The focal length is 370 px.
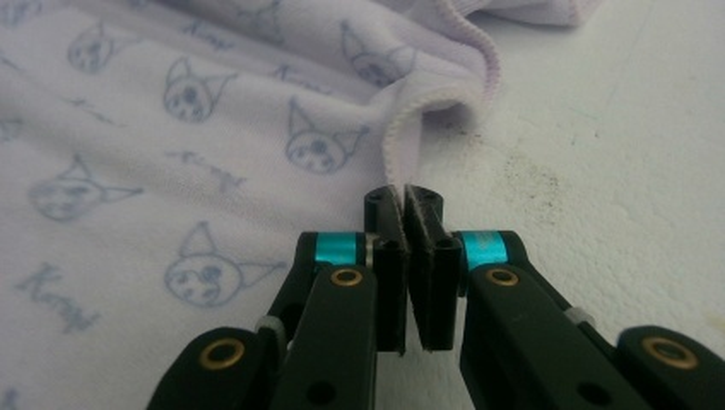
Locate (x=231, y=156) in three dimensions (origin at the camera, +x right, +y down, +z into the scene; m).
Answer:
(-0.044, -0.016, 0.127)

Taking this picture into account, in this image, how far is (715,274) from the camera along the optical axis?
0.109 m

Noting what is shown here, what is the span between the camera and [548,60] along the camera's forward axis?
0.157 metres

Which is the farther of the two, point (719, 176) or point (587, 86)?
point (587, 86)

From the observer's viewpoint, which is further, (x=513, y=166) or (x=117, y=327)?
(x=513, y=166)

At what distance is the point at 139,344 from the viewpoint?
0.100 m

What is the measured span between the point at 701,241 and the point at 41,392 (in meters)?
0.192

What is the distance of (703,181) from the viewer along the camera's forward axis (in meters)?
0.126

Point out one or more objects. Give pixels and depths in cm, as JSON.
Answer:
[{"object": "towel", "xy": [170, 128], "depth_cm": 13.7}]

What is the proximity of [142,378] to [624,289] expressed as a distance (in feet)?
0.443

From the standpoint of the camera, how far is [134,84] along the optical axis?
0.505 feet

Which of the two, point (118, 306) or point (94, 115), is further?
point (94, 115)

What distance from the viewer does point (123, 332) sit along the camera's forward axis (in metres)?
0.102

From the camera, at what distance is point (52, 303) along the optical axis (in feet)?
0.348

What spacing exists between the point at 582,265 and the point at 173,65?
0.566 feet

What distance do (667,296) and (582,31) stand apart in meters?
0.121

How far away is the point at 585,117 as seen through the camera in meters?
0.140

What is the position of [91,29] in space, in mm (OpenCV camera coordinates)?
(-124, -80, 169)
